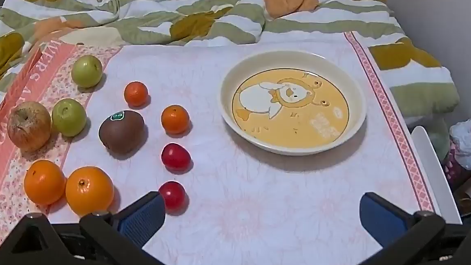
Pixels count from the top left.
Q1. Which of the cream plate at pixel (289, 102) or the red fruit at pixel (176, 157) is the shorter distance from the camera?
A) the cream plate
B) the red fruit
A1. B)

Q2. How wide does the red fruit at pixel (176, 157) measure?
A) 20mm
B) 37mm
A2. B)

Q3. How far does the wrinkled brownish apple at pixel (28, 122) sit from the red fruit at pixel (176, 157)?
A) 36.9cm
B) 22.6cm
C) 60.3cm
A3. B)

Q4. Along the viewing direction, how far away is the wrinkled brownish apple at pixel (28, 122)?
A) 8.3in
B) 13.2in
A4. B)

